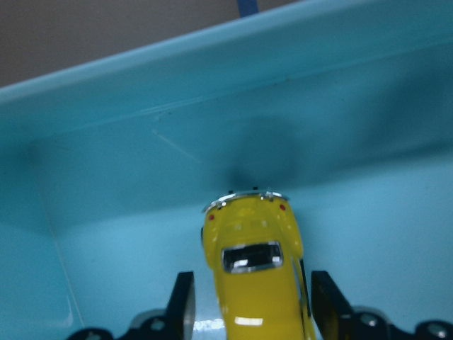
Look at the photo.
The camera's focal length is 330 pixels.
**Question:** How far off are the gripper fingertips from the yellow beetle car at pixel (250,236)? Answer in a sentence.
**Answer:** Measured from the fingertips, the yellow beetle car at pixel (250,236) is 4.3 cm away.

